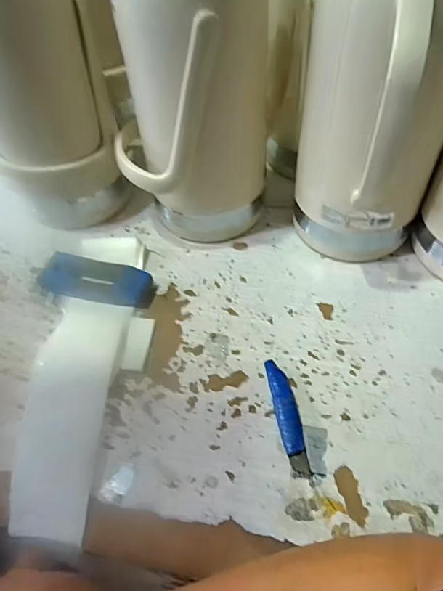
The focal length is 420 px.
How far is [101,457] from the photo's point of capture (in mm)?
405

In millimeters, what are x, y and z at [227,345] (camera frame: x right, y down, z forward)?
(7, 57, 474)

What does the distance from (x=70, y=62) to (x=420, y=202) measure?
433mm

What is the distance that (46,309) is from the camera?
52.3cm

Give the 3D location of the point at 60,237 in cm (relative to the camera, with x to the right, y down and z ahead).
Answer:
(-23.0, -8.4, 59.6)

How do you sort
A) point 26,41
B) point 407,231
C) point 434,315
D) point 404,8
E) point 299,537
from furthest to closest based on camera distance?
point 407,231, point 434,315, point 26,41, point 299,537, point 404,8

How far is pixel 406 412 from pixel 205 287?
0.867 feet

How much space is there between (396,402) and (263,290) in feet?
0.637

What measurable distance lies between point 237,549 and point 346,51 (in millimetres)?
437

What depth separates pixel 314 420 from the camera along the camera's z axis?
1.361 ft

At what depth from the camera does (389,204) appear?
18.39 inches

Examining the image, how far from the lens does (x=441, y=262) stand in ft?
1.656

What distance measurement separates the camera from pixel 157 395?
44.3 cm

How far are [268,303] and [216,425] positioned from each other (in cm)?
16.0

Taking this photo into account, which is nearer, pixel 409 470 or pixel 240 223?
pixel 409 470

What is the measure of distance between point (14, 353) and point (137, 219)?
0.806 feet

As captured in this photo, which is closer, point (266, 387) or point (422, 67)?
point (422, 67)

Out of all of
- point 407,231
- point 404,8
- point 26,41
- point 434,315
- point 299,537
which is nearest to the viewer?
point 404,8

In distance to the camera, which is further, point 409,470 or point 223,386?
point 223,386

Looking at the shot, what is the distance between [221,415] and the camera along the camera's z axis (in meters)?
0.424

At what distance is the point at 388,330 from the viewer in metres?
0.473

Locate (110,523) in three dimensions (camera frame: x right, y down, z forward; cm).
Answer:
(-9.8, 20.1, 37.5)

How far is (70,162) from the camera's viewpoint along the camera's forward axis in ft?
1.715
